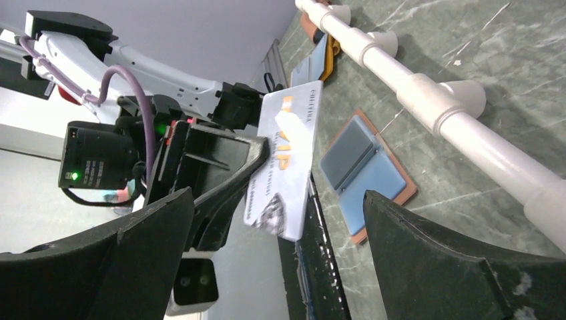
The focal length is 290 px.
Okay, pixel column 464, row 149 versus pixel column 126, row 50: which one's closer to the camera?
pixel column 464, row 149
Okay, pixel column 7, row 115 versus pixel column 241, row 225: which one's closer to the camera?
pixel column 241, row 225
Okay, pixel column 299, row 74 versus pixel column 205, row 288: which one's closer to the camera?
pixel column 205, row 288
Is pixel column 156, row 259 less than 240 millimetres away from where the picture was taken? Write 1 for yes and 0 for no.
1
Please compute the straight-line distance between pixel column 7, row 115 and pixel column 464, row 149. (Unit: millimeters)
about 3982 millimetres
